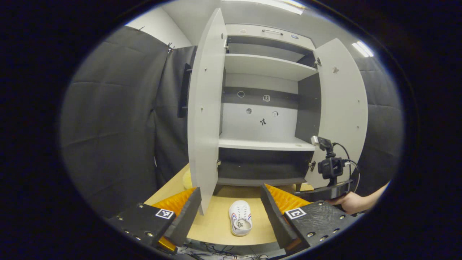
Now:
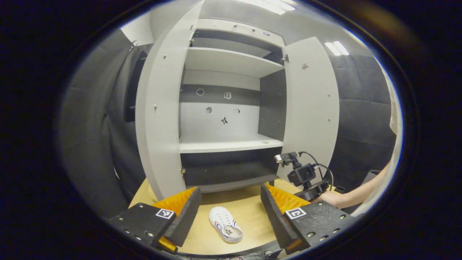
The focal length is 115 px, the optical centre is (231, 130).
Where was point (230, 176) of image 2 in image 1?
[260, 173]
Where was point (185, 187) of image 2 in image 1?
[216, 179]
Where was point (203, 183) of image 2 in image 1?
[235, 177]
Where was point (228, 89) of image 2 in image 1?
[267, 92]
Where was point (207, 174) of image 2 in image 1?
[240, 169]
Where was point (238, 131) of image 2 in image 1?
[275, 133]
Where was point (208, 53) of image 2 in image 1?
[244, 59]
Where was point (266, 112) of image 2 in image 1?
[304, 116]
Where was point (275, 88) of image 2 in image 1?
[311, 92]
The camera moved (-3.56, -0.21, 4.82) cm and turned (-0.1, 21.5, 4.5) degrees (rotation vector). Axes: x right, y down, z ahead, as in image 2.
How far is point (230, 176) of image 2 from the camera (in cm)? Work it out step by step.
Match in image 1: (260, 173)
Lens distortion: too large to triangulate
Depth ≈ 52.9 cm
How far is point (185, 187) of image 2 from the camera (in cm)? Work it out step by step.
Match in image 1: (216, 179)
Lens distortion: too large to triangulate
Depth ≈ 40.5 cm
